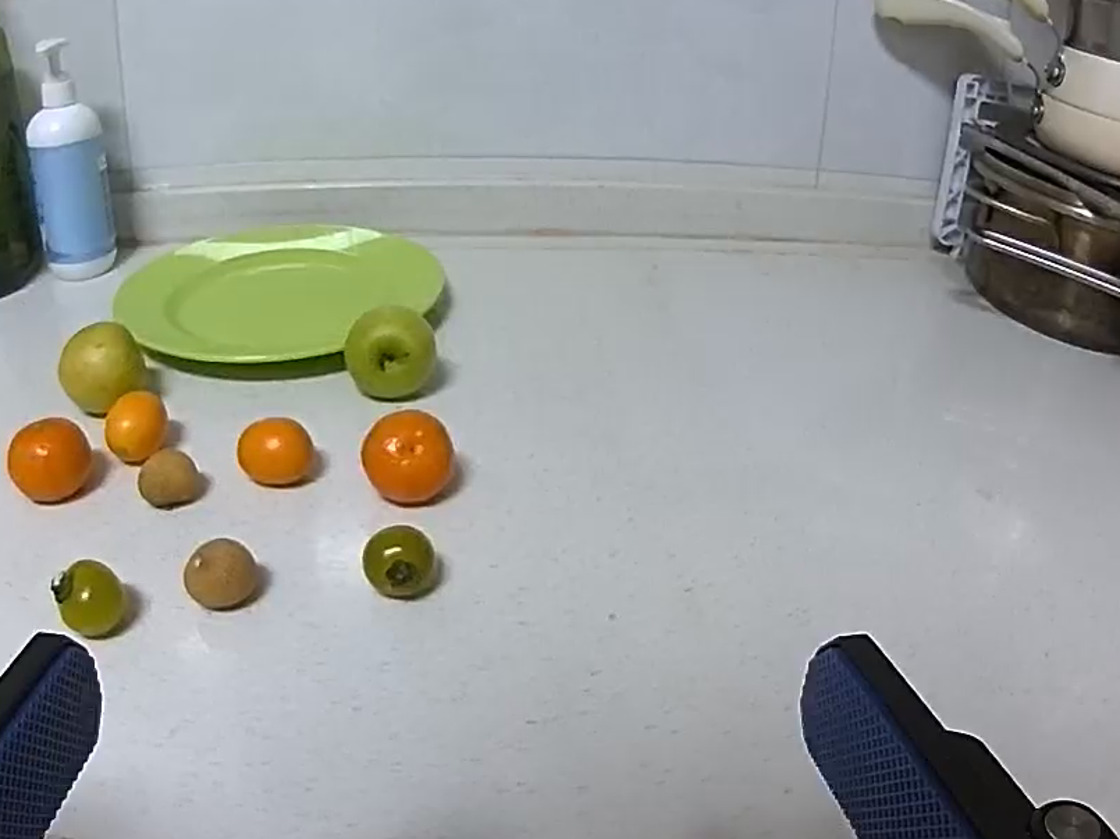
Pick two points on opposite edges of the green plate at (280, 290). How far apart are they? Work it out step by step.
Physical span ≈ 22.2 cm
Edges: (113, 308), (444, 280)
Span in the image = √((444 - 113)² + (308 - 280)²) = 332 px
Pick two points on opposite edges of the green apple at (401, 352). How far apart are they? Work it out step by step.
Physical span ≈ 4.8 cm
Edges: (344, 352), (436, 352)
Span in the image = 436 - 344 = 92 px
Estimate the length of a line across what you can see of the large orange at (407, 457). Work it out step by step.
Physical span ≈ 4.0 cm
Edges: (361, 457), (452, 457)
Span in the image = 452 - 361 = 91 px
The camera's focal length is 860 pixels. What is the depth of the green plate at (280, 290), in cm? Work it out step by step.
Distance from the camera = focal length × physical span / span in the image = 860 × 22.2 / 332 = 57.5 cm
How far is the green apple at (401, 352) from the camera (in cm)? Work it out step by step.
Distance from the camera = focal length × physical span / span in the image = 860 × 4.8 / 92 = 44.9 cm
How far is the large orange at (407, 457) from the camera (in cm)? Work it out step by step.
Distance from the camera = focal length × physical span / span in the image = 860 × 4.0 / 91 = 37.8 cm
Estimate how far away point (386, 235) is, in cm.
62.9
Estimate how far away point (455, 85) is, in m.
0.650
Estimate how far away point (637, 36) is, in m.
0.631
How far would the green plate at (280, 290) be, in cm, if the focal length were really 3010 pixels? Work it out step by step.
Distance from the camera = focal length × physical span / span in the image = 3010 × 22.2 / 332 = 201.3 cm
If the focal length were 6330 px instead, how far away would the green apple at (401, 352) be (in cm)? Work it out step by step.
Distance from the camera = focal length × physical span / span in the image = 6330 × 4.8 / 92 = 330.3 cm
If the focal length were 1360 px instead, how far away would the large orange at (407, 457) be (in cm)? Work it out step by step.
Distance from the camera = focal length × physical span / span in the image = 1360 × 4.0 / 91 = 59.8 cm
